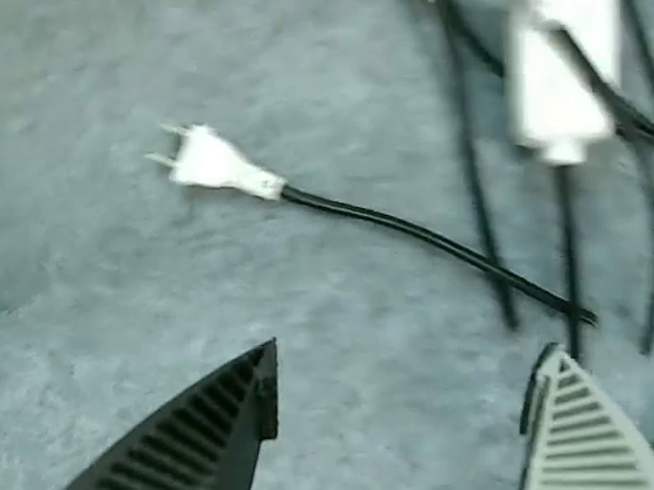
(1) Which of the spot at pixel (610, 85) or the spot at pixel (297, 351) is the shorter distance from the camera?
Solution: spot at pixel (610, 85)
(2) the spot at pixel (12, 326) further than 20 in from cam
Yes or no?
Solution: no
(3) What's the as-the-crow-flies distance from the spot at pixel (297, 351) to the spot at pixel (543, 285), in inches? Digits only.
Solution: 3.8
